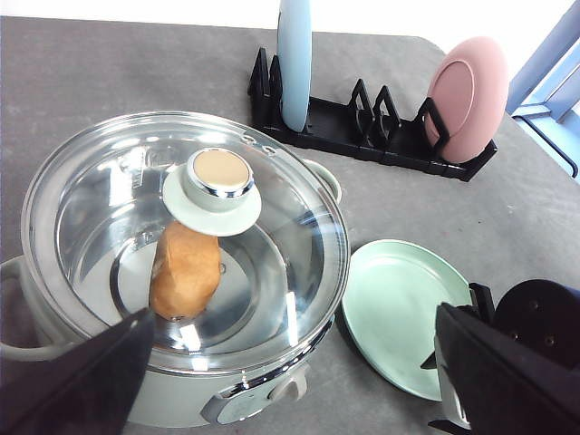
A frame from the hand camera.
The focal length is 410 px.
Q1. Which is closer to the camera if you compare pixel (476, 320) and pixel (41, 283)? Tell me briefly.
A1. Pixel (476, 320) is closest.

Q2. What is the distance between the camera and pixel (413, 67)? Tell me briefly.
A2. Roughly 0.988 meters from the viewpoint.

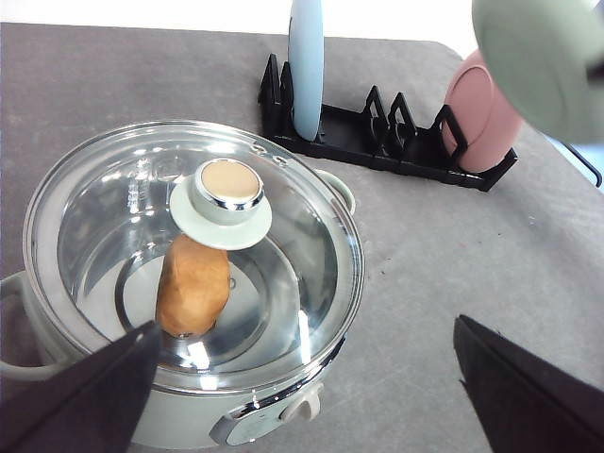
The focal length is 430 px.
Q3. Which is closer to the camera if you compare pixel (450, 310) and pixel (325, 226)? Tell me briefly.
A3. Pixel (325, 226) is closest.

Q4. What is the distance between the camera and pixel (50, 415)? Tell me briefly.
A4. Roughly 0.077 meters from the viewpoint.

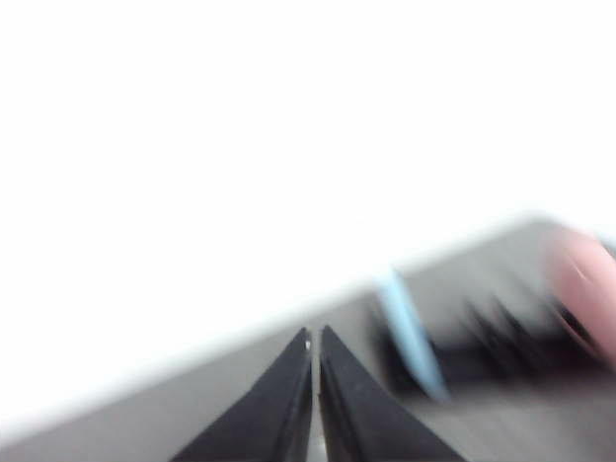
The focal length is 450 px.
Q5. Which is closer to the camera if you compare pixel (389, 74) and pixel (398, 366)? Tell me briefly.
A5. Pixel (398, 366) is closest.

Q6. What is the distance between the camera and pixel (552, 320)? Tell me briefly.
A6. Roughly 0.833 meters from the viewpoint.

